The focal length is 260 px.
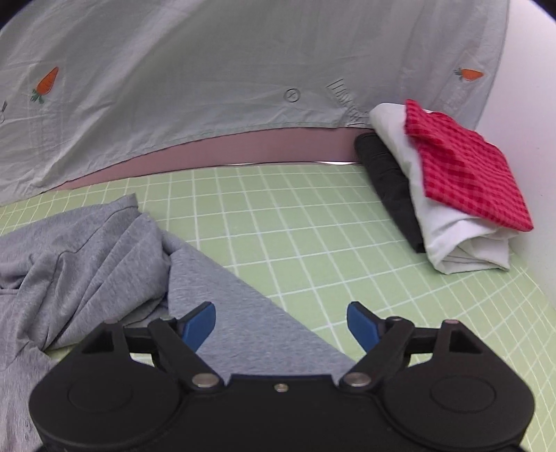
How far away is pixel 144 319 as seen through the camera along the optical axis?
0.670 feet

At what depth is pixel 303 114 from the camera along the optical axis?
1.427 ft

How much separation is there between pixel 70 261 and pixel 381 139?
525mm

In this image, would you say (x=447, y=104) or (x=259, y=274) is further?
(x=447, y=104)

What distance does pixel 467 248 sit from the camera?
0.316 m

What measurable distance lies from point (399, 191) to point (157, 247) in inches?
13.94

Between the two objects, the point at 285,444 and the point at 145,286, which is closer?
the point at 285,444

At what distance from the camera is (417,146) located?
33.1cm

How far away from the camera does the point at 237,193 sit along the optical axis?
377 millimetres

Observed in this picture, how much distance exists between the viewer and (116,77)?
0.266m

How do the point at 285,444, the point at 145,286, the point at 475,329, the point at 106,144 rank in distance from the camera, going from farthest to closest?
the point at 106,144
the point at 475,329
the point at 145,286
the point at 285,444

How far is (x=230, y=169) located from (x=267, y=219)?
0.457ft

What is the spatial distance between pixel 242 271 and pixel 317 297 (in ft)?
0.277

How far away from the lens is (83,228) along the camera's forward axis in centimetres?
23.4

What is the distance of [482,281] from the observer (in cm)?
31.7

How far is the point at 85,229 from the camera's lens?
0.235 m

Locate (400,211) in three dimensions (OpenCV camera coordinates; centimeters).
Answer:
(17.8, -4.6, 36.6)

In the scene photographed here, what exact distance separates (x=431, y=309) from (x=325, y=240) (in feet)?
0.531

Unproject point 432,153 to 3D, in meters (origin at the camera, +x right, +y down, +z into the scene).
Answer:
(0.213, -0.127, 0.311)

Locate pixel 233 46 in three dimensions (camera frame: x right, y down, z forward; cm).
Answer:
(-7.7, -30.1, 31.0)

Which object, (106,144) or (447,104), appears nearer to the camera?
(106,144)

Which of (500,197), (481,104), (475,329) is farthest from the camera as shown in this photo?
(481,104)

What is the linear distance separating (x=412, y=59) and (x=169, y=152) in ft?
1.644
